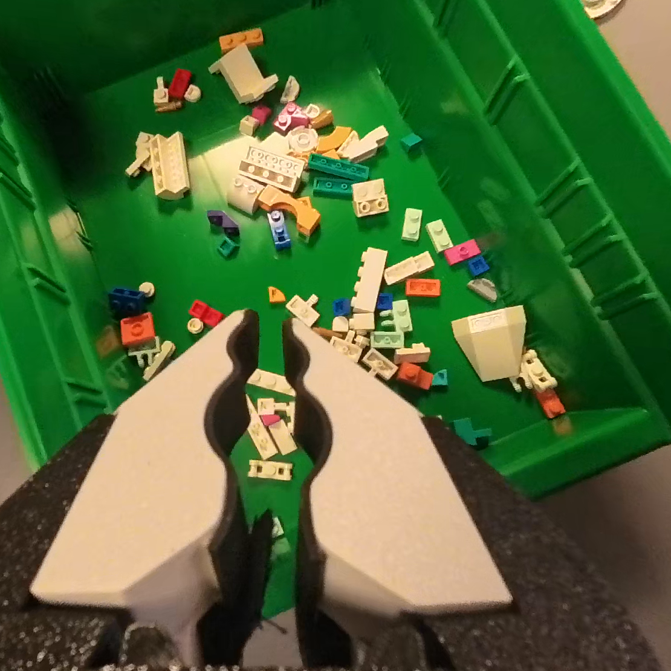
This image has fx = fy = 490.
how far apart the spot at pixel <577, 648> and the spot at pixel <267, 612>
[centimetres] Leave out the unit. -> 15.2
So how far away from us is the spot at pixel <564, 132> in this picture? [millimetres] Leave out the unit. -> 196
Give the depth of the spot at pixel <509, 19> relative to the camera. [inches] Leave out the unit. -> 7.9
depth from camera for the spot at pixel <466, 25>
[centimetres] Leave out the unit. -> 21.9
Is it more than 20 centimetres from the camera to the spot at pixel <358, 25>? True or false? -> True
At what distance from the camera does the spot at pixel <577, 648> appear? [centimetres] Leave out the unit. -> 6.1
